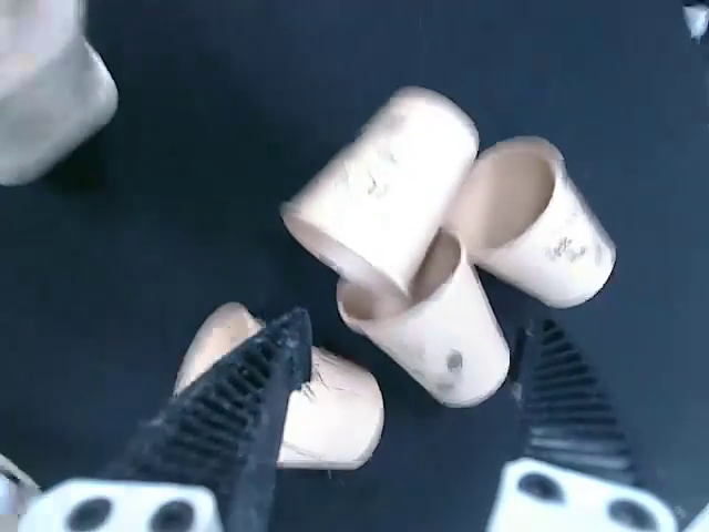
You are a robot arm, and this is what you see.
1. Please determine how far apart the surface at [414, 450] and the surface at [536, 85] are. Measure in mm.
approx. 239 mm
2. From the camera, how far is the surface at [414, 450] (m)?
approx. 0.324 m
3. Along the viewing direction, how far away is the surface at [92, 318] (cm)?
approx. 24.1 cm
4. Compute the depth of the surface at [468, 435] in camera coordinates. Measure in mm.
approx. 337 mm
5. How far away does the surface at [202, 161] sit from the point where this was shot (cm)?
approx. 24.4 cm
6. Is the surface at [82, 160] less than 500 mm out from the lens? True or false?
true
